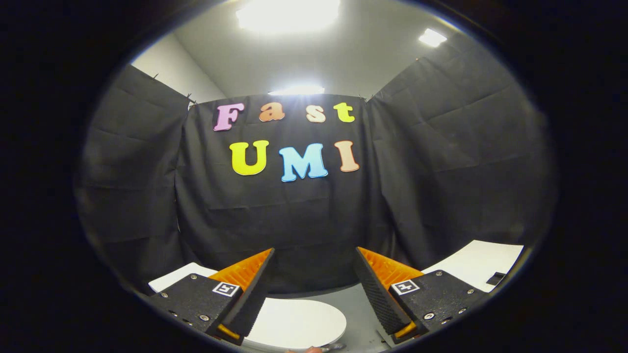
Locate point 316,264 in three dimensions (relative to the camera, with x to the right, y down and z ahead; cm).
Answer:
(-2.0, 71.7, 108.4)

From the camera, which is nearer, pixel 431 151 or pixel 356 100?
pixel 431 151

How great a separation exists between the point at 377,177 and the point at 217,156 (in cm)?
132.6

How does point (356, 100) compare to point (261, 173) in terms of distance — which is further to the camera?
point (356, 100)

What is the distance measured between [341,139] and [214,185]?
1141 mm

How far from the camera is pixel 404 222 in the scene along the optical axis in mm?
956

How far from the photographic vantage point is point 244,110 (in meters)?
1.282

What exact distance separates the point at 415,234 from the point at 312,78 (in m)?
3.219

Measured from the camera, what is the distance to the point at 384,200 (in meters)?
1.162

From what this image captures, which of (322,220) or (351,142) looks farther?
(351,142)

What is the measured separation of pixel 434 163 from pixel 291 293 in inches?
58.72

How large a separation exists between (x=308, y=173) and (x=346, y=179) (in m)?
0.301

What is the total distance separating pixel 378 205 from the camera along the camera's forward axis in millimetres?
1206

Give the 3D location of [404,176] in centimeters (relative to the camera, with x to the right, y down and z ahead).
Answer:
(60.0, -5.7, 102.4)

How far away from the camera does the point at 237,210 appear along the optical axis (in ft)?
3.497

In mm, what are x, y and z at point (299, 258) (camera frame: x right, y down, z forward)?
(-147, 643, 1071)

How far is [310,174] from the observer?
1247 mm

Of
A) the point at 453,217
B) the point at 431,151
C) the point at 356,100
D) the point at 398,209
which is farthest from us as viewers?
the point at 356,100

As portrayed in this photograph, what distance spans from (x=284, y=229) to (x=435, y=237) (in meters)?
1.020

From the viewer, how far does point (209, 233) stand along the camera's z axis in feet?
3.136

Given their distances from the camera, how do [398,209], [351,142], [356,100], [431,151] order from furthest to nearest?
[356,100] → [351,142] → [398,209] → [431,151]

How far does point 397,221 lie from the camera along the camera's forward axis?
3.296ft

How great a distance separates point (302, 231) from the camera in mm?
1126
